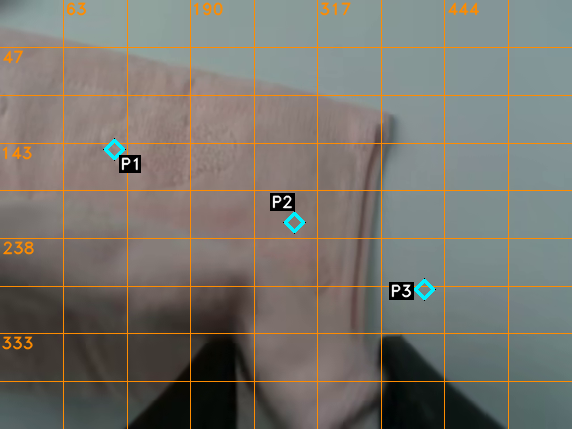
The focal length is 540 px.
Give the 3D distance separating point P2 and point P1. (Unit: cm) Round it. 7
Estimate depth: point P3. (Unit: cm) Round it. 22
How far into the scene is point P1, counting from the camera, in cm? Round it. 21
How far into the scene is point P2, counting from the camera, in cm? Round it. 21
